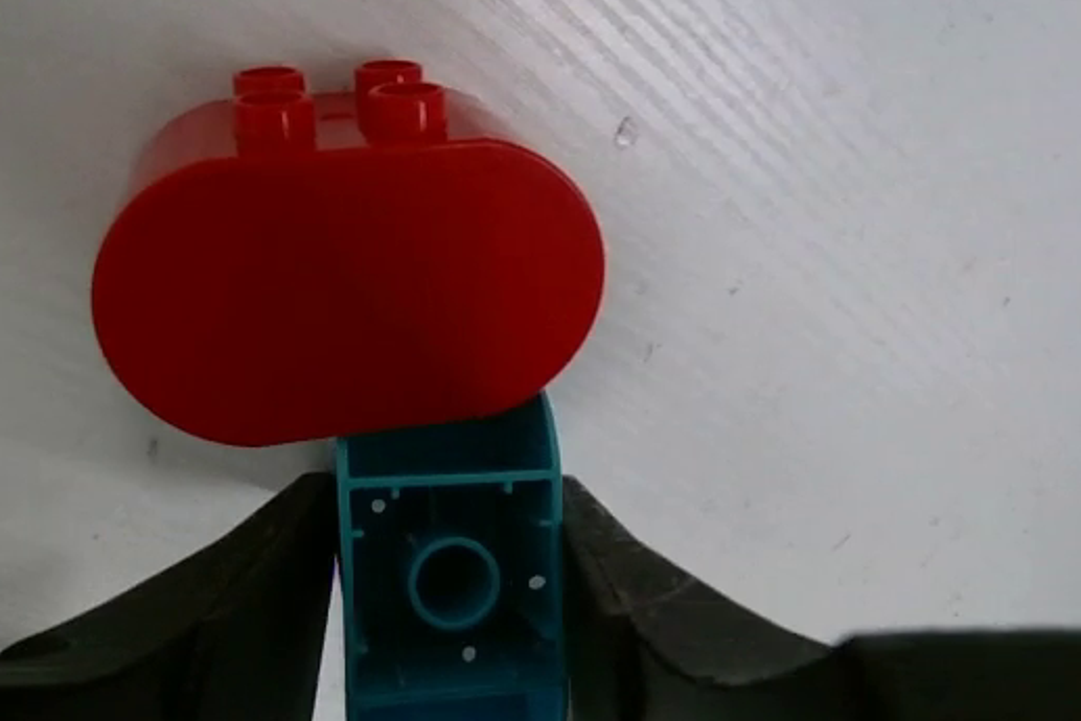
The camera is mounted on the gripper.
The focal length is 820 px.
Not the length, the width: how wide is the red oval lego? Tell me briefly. The red oval lego: about 6.0 cm.
